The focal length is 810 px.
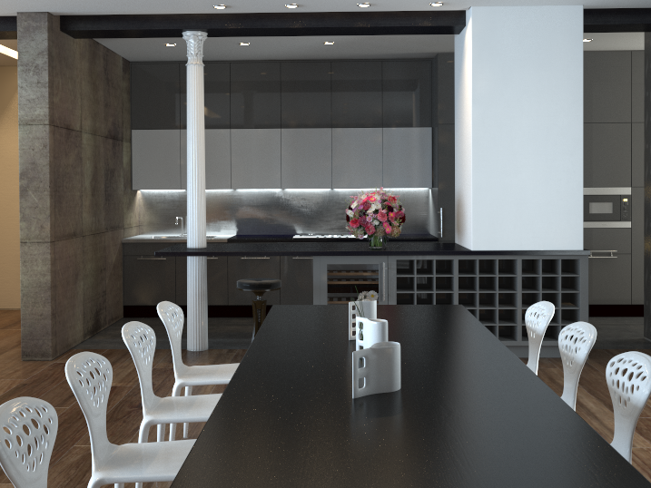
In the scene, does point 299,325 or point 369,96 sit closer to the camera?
point 299,325

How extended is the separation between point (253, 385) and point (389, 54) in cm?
671

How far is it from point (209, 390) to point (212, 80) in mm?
4649

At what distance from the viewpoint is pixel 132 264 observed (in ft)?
30.1

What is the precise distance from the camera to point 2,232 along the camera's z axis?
9845 mm

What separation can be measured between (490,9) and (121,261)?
4942 mm

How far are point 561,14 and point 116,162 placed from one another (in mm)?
4955

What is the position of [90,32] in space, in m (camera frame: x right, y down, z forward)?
(-2.12, -1.91, 7.14)

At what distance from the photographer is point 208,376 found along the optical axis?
4454 mm

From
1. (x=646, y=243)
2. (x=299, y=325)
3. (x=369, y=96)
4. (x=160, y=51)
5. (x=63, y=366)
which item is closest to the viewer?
(x=299, y=325)

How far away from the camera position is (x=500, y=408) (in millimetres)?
2725

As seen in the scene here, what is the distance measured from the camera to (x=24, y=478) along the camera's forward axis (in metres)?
2.33

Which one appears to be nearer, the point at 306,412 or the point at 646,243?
the point at 306,412

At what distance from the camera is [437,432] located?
2.47 meters

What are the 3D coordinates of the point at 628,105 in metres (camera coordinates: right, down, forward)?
(3.39, -1.55, 8.97)

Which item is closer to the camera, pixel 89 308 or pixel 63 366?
pixel 63 366

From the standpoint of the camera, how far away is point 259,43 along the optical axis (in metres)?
8.31

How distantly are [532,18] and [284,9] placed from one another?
2.09 meters

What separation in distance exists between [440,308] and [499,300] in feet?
7.97

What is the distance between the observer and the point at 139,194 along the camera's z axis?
390 inches

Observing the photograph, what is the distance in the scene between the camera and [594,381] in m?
6.17

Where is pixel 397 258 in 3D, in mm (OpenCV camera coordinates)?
(613, 118, 6910)

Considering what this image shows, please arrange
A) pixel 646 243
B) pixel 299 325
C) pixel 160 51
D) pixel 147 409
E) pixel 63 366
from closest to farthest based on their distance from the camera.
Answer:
pixel 147 409 → pixel 299 325 → pixel 63 366 → pixel 646 243 → pixel 160 51
